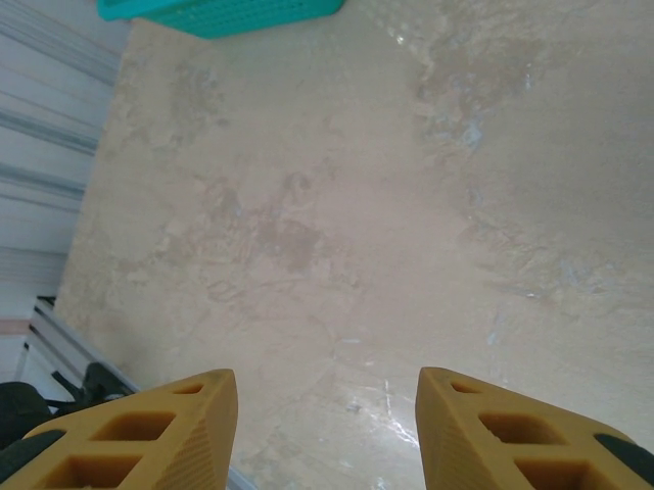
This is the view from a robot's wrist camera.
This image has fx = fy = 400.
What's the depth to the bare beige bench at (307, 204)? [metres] 0.339 m
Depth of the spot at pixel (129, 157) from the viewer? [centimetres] 52.5 cm
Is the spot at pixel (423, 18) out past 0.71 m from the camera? Nope
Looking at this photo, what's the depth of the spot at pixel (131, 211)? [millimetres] 502 mm
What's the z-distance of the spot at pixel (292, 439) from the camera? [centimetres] 31.2 cm
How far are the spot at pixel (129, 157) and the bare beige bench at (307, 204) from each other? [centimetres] 31.5 cm
